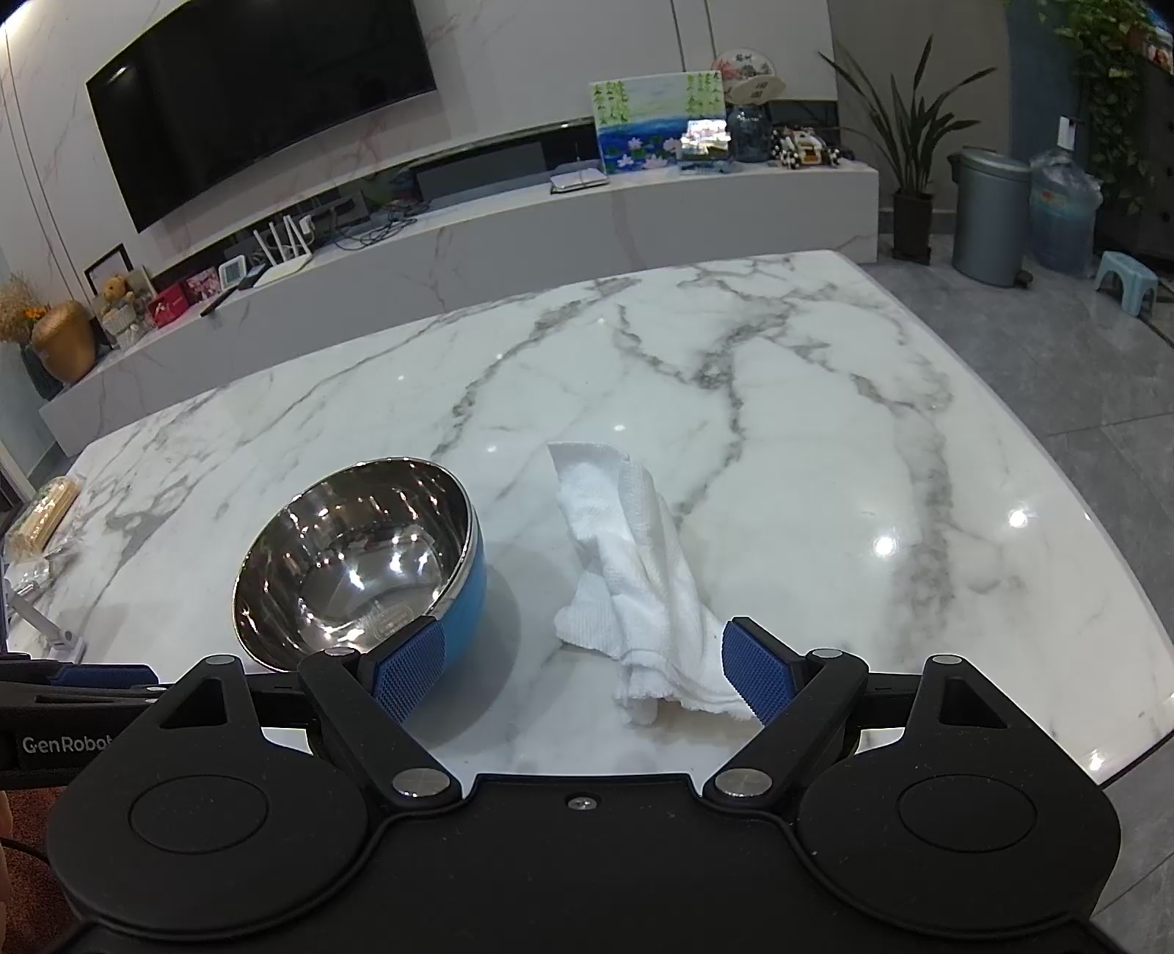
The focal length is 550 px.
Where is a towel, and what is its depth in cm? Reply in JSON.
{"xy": [637, 610], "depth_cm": 23.1}
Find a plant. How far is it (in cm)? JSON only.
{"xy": [910, 140], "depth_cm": 114.5}
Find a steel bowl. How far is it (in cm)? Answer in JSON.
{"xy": [381, 544], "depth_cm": 27.1}
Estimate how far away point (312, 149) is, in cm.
130.7
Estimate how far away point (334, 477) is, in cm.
26.7
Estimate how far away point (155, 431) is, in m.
0.570
